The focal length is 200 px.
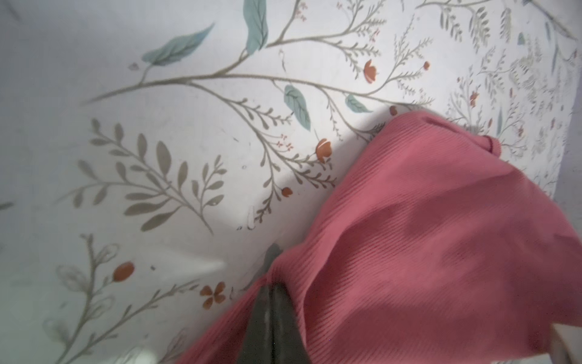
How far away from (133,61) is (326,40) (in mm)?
87

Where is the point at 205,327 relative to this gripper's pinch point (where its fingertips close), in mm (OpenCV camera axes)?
(-31, 14, 3)

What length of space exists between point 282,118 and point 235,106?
2.3 cm

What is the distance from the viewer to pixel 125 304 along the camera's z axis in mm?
80

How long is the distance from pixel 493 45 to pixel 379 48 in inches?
5.98

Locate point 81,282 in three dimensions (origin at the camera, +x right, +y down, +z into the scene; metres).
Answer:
(-0.069, 0.034, 0.073)

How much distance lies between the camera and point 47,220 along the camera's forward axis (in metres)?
0.066

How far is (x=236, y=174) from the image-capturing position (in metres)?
0.093

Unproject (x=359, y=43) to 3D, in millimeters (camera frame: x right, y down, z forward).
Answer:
(48, -72, 114)

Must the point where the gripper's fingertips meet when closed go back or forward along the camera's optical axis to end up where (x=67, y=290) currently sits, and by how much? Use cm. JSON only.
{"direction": "back", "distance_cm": 2.3}

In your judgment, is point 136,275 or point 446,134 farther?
point 446,134

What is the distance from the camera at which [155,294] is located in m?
0.085

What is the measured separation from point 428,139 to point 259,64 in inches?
4.38

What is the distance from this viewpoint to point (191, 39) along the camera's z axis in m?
0.077

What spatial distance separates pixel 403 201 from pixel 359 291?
0.201ft

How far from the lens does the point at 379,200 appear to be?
12.5 centimetres

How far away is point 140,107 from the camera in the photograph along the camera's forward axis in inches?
2.88

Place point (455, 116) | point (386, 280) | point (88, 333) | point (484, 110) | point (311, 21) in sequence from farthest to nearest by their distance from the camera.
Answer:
point (484, 110), point (455, 116), point (386, 280), point (311, 21), point (88, 333)

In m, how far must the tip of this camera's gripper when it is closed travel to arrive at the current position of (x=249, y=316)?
0.015

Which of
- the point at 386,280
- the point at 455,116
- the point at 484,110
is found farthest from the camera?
the point at 484,110

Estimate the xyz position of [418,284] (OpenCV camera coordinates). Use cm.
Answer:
(9.5, 6.4, 13.4)

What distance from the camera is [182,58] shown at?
7.7 cm

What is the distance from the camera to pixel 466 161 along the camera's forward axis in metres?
0.146

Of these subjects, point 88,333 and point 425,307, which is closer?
point 88,333

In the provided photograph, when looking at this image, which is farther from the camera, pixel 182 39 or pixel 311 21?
pixel 311 21

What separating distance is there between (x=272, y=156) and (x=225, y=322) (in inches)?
2.98

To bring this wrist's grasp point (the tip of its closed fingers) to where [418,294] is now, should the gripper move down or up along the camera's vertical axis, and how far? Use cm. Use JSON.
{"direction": "down", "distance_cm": 1.9}
